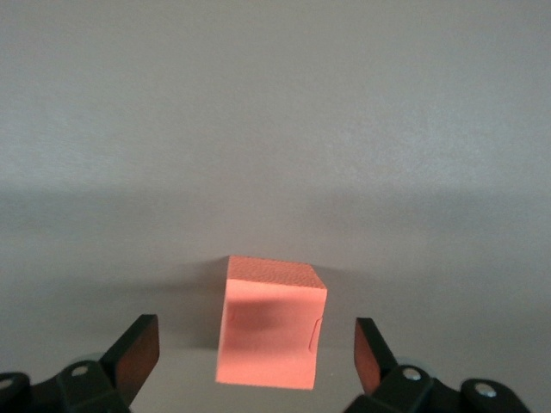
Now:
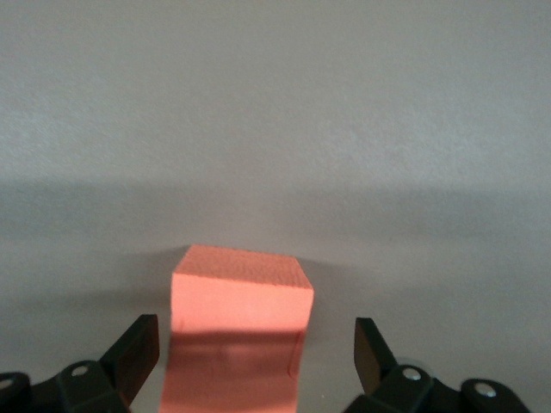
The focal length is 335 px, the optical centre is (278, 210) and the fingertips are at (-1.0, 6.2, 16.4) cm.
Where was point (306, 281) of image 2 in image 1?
[320, 283]
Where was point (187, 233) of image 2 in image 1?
[224, 244]
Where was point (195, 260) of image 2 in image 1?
[237, 268]
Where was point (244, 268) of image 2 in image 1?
[274, 273]
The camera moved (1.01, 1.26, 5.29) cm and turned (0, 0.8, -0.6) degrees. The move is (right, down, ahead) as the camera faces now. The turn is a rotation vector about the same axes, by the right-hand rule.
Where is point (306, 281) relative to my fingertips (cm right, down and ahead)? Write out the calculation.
In image 1: (320, 283)
Lens distortion: small
Corrected for the turn = (320, 283) rotated by (0, -0.8, 0.6) degrees = (314, 283)
Shift in x = 314 - 306 = 8 px, too small to triangulate
Estimated depth ≈ 14.7 cm
Right of the camera = (x - centre x) × depth / focal length = (306 - 278) × 14.7 / 335 = 1.2 cm
Down from the camera = (y - centre y) × depth / focal length = (281 - 210) × 14.7 / 335 = 3.1 cm
From the fingertips = (right, down, depth) - fingertips = (1.2, 3.1, 14.7) - (-1.0, 6.2, 16.4) = (2.2, -3.1, -1.7) cm
Would the fingertips close on that exact spot? no
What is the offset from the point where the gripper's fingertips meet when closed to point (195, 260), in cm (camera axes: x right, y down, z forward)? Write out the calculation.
In image 1: (237, 268)
Lens distortion: small
Corrected for the turn = (237, 268) rotated by (0, -0.8, 0.6) degrees = (232, 268)
Shift in x = 232 - 195 = 37 px
Pixels from centre = 232 - 278 = -46 px
Depth = (focal length × move right - pixels from centre × move ahead) / shift = (335 × 1.01 - (-46) × 5.29) / 37 = (338.35 - (-243.34)) / 37 = 581.69 / 37 = 15.7 cm
Right of the camera = (x - centre x) × depth / focal length = (195 - 278) × 15.7 / 335 = -3.9 cm
Down from the camera = (y - centre y) × depth / focal length = (260 - 210) × 15.7 / 335 = 2.3 cm
From the fingertips = (right, down, depth) - fingertips = (-3.9, 2.3, 15.7) - (-1.0, 6.2, 16.4) = (-2.9, -3.9, -0.7) cm
Would the fingertips close on that exact spot? no
